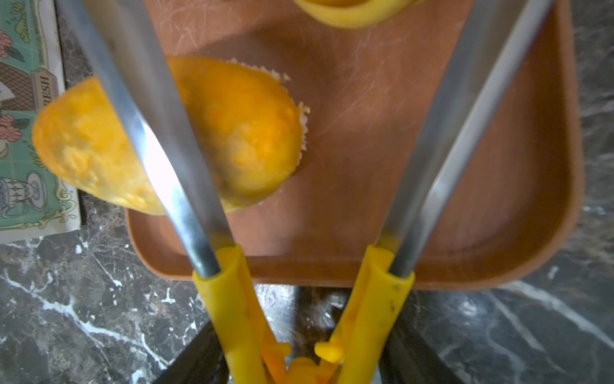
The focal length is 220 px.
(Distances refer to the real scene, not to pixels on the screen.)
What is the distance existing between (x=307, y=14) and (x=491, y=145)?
0.321 feet

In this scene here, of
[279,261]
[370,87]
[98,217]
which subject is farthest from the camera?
[98,217]

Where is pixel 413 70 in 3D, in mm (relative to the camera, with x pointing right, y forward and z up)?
(45, 91, 47)

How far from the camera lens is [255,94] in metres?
0.08

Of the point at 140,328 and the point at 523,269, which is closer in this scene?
the point at 523,269

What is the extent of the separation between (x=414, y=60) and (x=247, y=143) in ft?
0.25

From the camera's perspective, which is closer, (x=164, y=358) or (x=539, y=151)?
(x=539, y=151)

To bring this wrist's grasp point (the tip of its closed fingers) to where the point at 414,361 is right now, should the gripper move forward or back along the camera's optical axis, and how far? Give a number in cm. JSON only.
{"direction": "back", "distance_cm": 3.2}

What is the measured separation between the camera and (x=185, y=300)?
15.1 centimetres

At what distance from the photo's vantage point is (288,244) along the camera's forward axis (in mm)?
118

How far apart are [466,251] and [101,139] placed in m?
0.15

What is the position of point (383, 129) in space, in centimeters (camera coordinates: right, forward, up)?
(3.5, 9.7, 2.6)

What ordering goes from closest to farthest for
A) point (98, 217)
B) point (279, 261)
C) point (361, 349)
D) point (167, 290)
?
1. point (361, 349)
2. point (279, 261)
3. point (167, 290)
4. point (98, 217)

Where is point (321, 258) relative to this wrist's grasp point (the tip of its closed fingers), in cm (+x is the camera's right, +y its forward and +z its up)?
(0.7, 1.7, 1.8)

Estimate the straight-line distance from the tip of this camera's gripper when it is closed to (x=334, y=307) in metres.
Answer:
0.02

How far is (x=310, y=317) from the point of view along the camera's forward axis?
0.12 m

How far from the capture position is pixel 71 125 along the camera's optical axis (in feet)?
0.27

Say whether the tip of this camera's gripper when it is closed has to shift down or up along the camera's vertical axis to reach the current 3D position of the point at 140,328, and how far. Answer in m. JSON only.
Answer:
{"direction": "down", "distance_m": 0.051}

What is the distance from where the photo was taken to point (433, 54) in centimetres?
8.8

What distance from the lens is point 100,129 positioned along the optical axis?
0.08 metres

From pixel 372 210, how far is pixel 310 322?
6.8 cm

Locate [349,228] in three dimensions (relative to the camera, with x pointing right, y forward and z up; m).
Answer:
(0.021, 0.105, -0.017)

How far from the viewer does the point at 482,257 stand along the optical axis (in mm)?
90

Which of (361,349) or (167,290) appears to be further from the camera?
(167,290)

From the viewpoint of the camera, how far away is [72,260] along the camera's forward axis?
0.647 ft

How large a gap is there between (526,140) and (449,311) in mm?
72

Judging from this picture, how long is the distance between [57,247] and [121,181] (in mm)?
213
